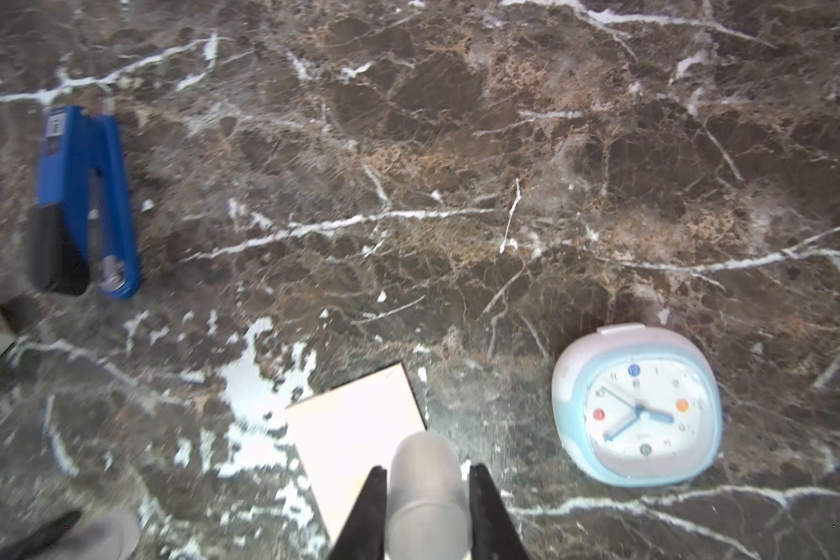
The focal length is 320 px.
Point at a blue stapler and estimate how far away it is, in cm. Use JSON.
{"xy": [82, 151], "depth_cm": 26.7}
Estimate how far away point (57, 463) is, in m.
0.31
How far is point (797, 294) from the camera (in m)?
0.23
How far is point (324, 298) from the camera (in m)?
0.28
